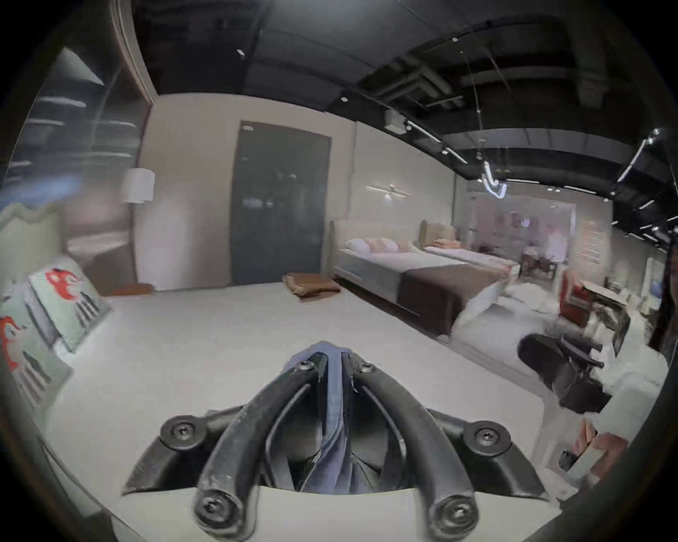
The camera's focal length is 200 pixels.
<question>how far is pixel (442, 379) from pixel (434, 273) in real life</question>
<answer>1601 millimetres.</answer>
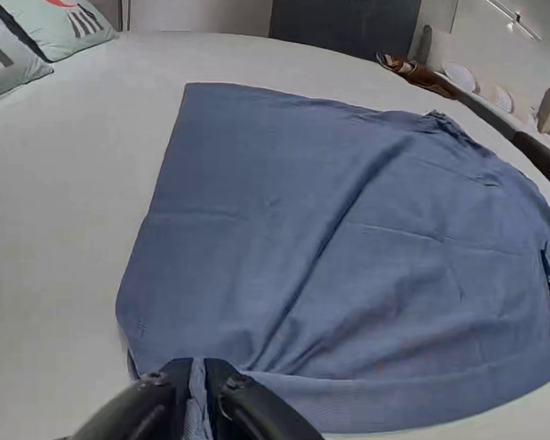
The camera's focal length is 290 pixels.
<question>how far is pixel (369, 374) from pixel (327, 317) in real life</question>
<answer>43 millimetres.</answer>
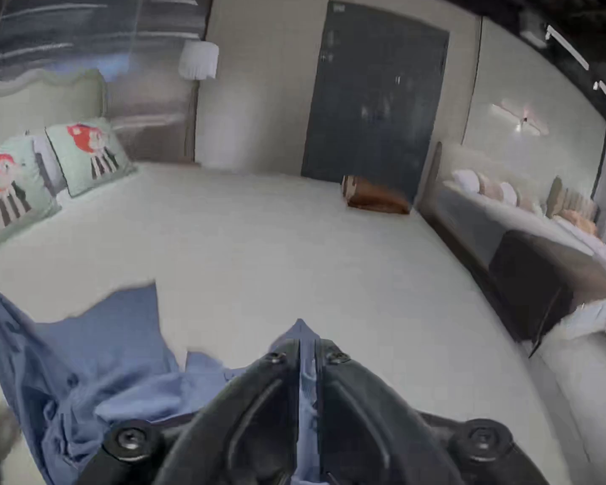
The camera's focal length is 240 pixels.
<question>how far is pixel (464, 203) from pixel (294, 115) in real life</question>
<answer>2007 millimetres.</answer>
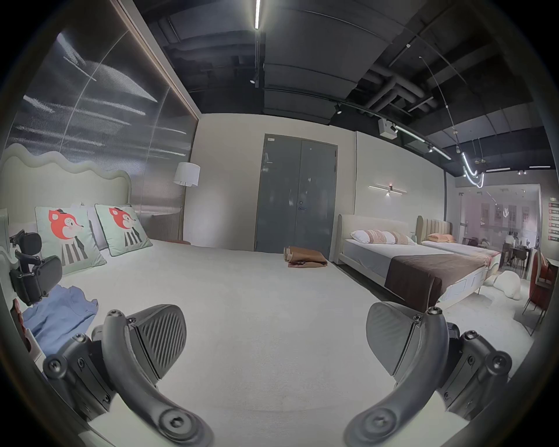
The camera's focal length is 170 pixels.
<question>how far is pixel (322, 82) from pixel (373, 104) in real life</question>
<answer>1874 millimetres.</answer>
